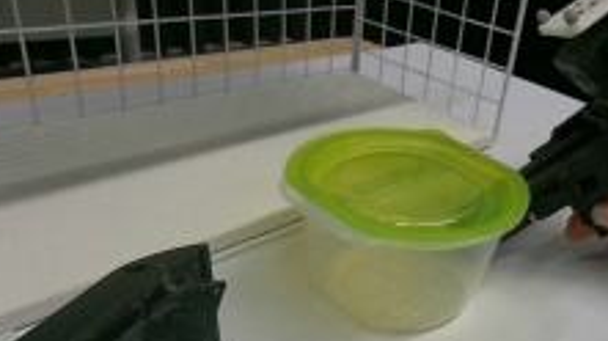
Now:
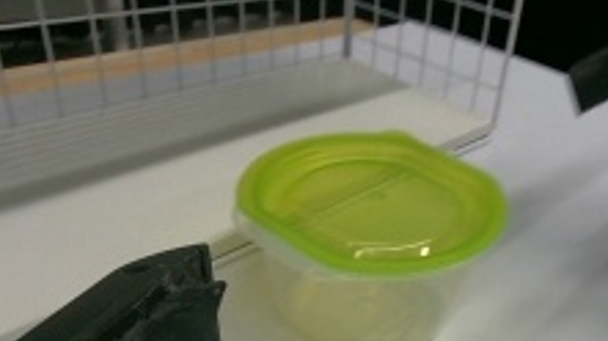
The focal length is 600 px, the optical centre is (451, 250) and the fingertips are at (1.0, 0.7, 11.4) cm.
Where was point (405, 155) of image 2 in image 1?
[435, 150]
